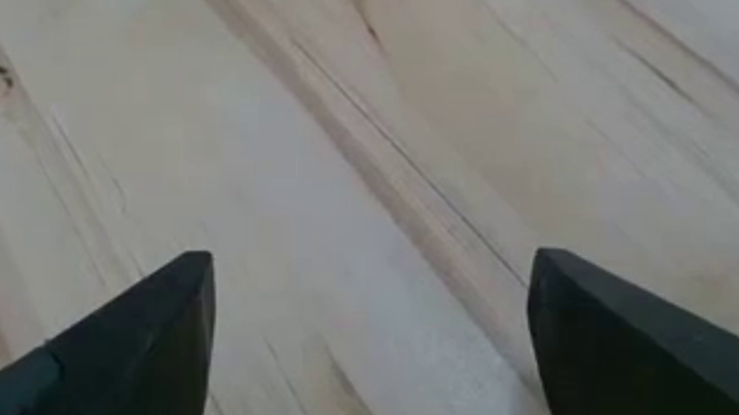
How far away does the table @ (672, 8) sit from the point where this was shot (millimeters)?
Approx. 168 mm

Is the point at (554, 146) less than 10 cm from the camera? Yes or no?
No

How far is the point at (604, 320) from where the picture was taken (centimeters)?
Approx. 8.7 cm

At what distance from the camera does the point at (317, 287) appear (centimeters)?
Approx. 14.5 cm

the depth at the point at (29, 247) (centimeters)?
Approx. 15.7 cm

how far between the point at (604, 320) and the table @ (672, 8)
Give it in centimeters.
Approx. 10.6 cm

